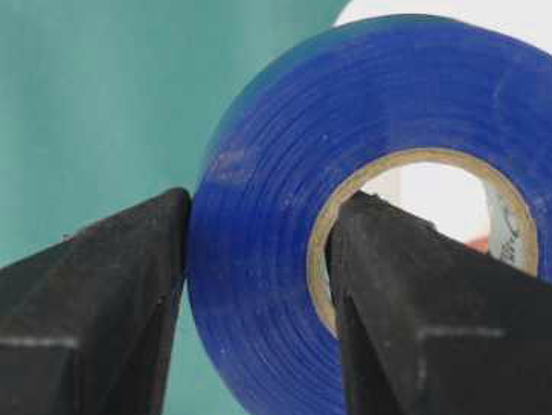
Point 426,354 is how far from point 28,366? Give it in m.
Answer: Around 0.035 meters.
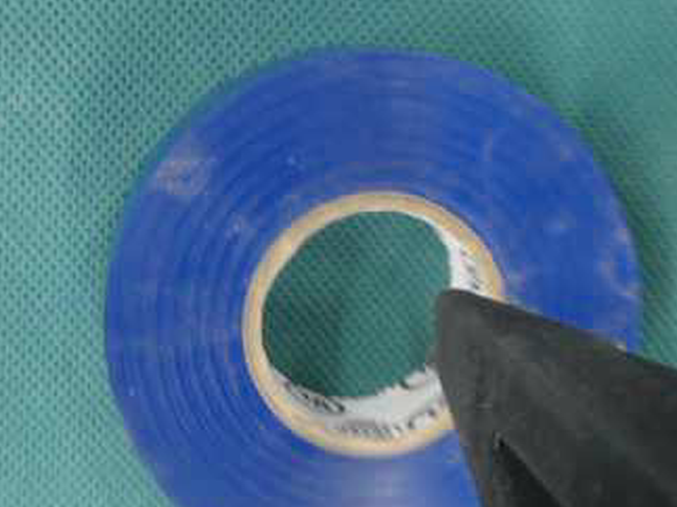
The blue tape at pixel 374,306 is how far from point 600,407? Give it in m.
Answer: Around 0.091 meters.
